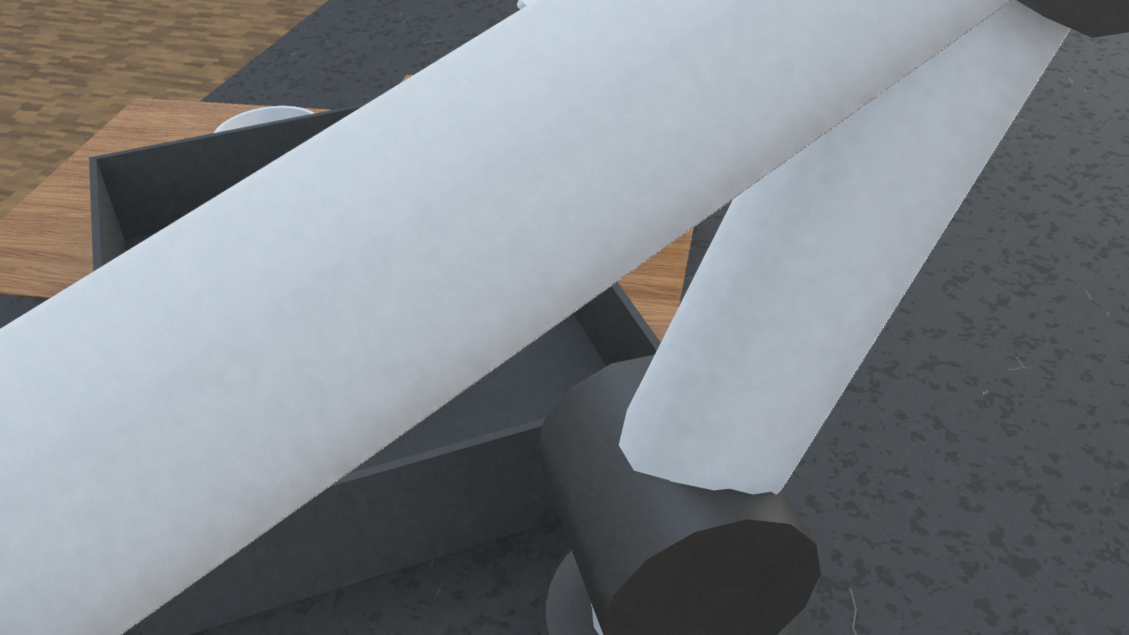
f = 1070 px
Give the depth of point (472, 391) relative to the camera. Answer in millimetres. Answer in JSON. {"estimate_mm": 682}
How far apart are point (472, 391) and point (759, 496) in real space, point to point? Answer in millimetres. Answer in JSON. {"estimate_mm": 296}
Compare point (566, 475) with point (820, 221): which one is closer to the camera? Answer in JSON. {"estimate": "point (820, 221)"}
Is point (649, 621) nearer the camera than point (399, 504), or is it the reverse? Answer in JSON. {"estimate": "point (649, 621)"}
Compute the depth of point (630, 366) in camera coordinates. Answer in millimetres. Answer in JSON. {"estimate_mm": 474}
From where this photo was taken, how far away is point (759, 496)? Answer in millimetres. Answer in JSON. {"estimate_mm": 419}
